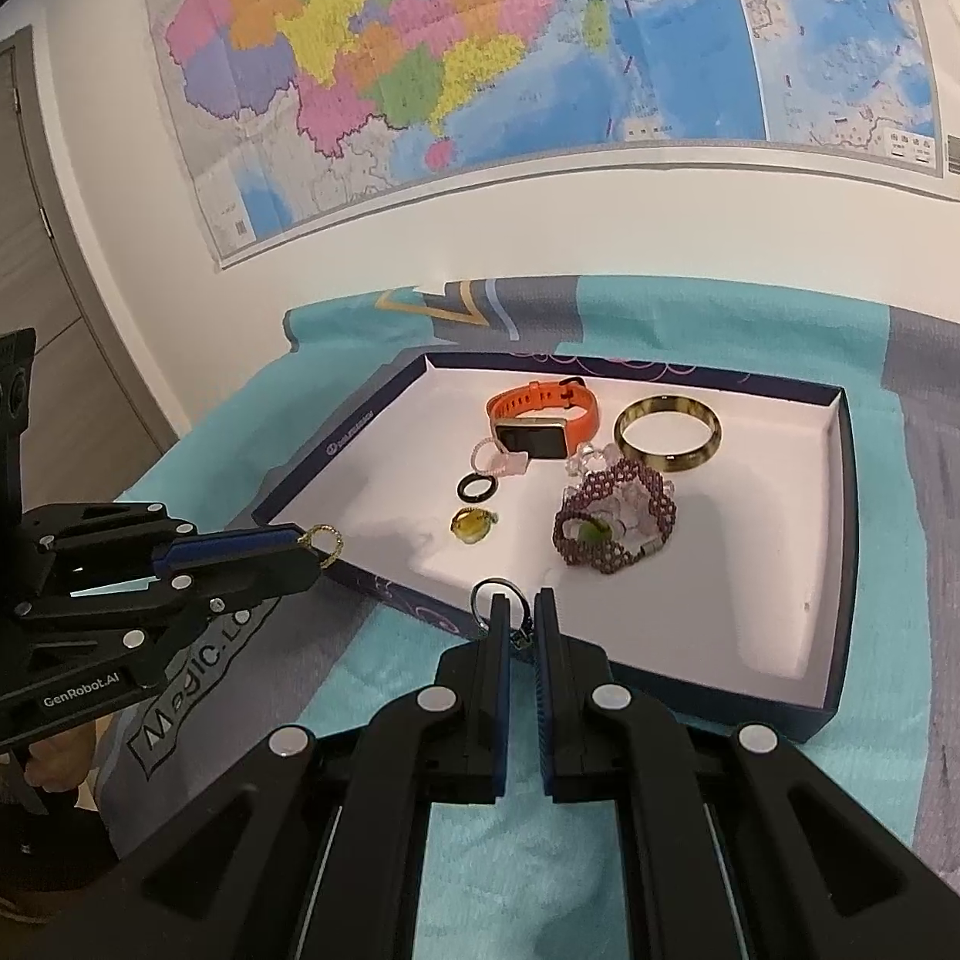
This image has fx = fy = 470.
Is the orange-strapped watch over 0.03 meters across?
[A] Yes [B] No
[A] Yes
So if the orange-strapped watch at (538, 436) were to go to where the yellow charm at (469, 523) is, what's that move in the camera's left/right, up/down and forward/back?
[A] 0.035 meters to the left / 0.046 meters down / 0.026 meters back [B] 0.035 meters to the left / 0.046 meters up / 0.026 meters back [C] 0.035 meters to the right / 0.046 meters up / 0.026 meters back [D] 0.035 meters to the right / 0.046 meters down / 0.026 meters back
[A] 0.035 meters to the left / 0.046 meters down / 0.026 meters back
